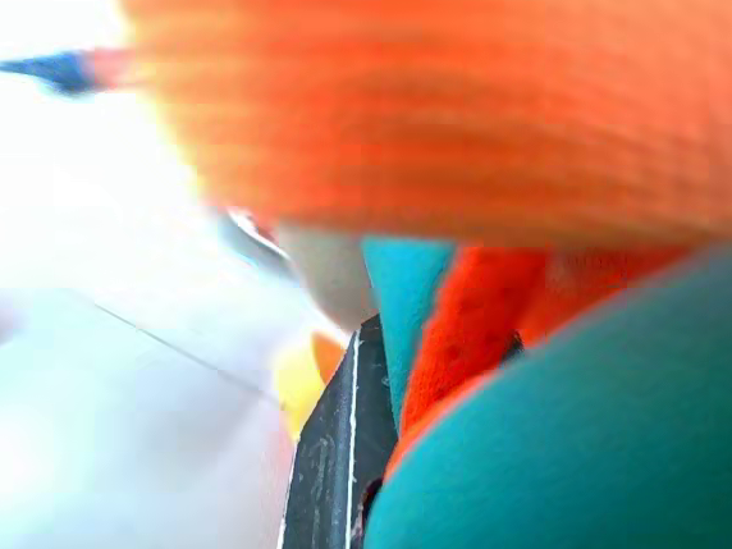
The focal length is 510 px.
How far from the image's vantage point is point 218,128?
0.07 metres

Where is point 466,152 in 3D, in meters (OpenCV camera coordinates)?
(0.013, -0.015, 0.064)

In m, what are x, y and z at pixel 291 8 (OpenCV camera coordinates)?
(-0.009, -0.033, 0.062)

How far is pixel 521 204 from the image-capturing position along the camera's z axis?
0.206 feet

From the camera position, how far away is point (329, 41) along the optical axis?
6.4cm

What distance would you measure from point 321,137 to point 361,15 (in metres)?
0.02

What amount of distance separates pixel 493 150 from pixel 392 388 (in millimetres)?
35

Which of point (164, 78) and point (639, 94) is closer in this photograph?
point (639, 94)

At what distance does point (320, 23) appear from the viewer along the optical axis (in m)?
0.06

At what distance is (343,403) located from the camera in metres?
0.07

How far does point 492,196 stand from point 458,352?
0.02 meters

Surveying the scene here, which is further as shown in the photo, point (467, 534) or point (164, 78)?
point (164, 78)

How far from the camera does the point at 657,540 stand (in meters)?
0.05

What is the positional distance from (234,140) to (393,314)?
35 mm

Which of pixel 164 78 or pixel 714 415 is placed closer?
pixel 714 415

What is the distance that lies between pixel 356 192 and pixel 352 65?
1.7cm

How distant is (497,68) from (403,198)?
0.068 ft

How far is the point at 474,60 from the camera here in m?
0.06

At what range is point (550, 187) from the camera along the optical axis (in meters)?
0.06

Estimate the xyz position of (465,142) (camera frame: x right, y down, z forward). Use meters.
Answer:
(0.013, -0.017, 0.064)

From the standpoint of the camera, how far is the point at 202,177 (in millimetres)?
75
